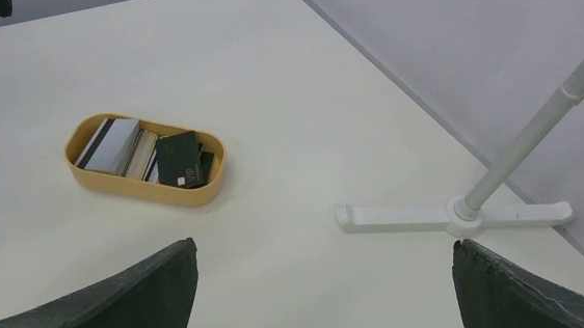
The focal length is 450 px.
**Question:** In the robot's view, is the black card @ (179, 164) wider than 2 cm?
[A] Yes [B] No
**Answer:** A

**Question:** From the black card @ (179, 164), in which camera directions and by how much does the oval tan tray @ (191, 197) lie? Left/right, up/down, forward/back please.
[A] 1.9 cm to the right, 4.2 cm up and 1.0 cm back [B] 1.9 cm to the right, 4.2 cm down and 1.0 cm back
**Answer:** B

